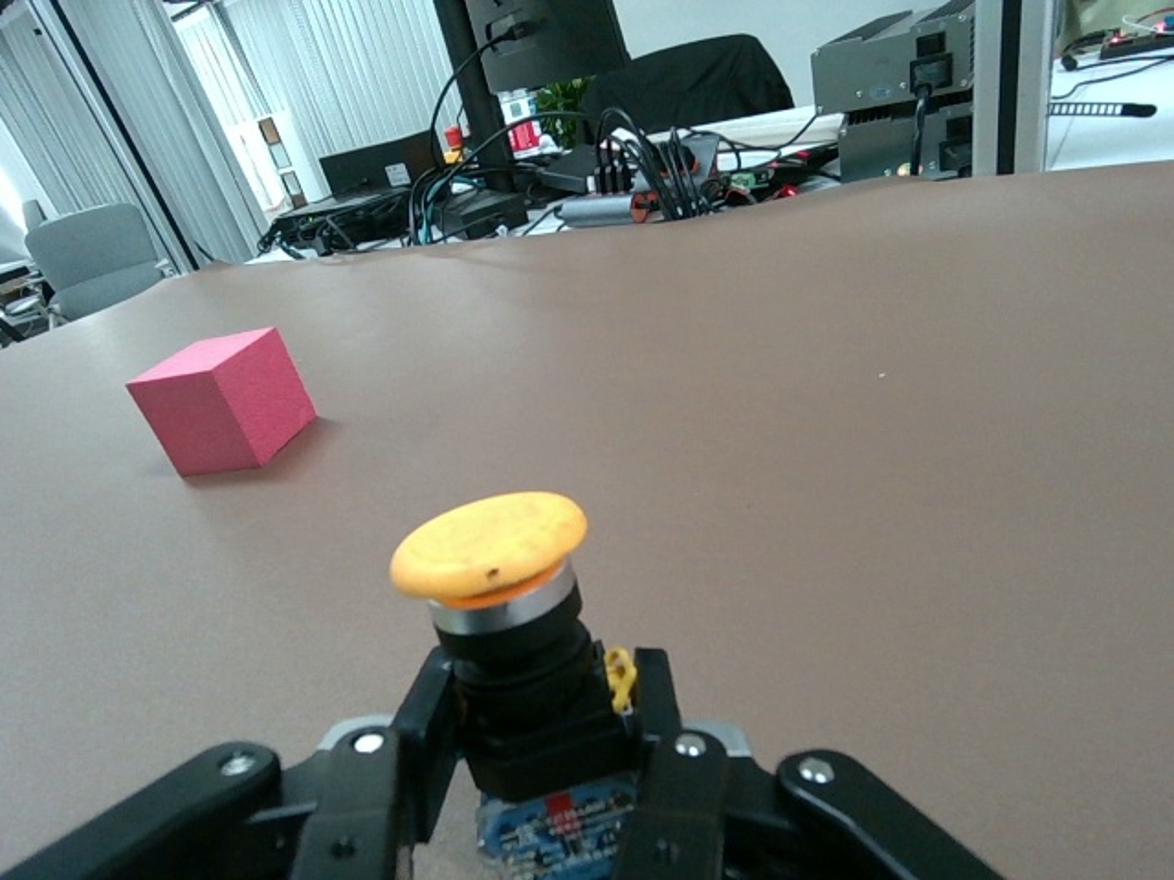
I'm wondering whether the pink cube is less wide than 100 mm. Yes or no?
Answer:
yes
